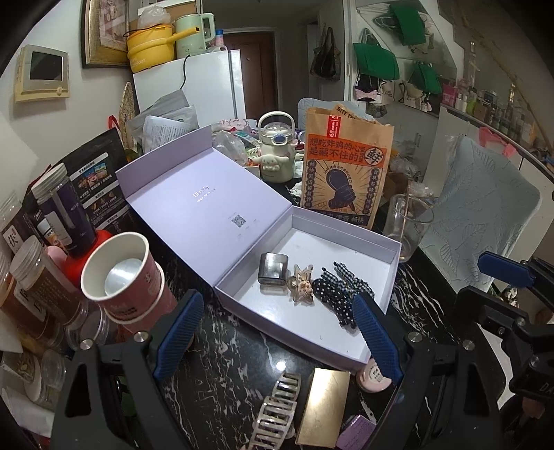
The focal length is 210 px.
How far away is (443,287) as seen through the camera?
0.31 m

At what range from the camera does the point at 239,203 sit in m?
0.37

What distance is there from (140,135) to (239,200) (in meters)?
0.41

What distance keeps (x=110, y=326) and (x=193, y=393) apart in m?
0.14

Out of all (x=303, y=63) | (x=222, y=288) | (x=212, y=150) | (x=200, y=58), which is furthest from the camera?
(x=303, y=63)

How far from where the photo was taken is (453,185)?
622 mm

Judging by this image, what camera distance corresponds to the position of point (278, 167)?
52.6cm

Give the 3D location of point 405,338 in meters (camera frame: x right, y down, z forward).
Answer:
(0.052, 0.042, 0.067)

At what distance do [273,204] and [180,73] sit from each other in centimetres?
82.1

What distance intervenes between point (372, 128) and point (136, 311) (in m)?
0.39

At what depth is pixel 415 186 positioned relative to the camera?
140.6 centimetres

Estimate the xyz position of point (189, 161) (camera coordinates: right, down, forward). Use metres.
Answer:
(-0.175, -0.146, 0.385)

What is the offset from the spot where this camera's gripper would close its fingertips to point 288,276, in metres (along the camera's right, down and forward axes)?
(0.019, 0.031, 0.195)

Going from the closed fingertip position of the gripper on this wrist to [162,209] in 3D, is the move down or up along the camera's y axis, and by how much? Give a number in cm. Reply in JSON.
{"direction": "up", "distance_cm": 7.6}

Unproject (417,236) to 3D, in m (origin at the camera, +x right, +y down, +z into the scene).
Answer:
(0.242, 0.004, 0.307)

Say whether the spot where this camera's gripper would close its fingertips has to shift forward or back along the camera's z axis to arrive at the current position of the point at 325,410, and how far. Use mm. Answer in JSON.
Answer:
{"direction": "forward", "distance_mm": 35}

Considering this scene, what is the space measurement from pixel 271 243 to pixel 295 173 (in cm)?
31.3

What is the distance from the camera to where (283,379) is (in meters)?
0.21

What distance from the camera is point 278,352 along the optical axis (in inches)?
10.32

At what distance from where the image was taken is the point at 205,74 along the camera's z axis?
71.9 cm

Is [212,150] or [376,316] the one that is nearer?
[376,316]

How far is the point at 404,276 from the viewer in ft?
1.11

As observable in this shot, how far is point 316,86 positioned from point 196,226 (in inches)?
107.26

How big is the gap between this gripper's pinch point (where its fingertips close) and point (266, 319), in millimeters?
134

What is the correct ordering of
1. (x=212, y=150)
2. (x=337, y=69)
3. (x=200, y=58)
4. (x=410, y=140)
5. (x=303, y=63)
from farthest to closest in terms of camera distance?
(x=303, y=63) → (x=410, y=140) → (x=337, y=69) → (x=200, y=58) → (x=212, y=150)

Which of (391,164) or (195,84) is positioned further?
(391,164)

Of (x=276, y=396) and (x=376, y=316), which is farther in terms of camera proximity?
(x=276, y=396)
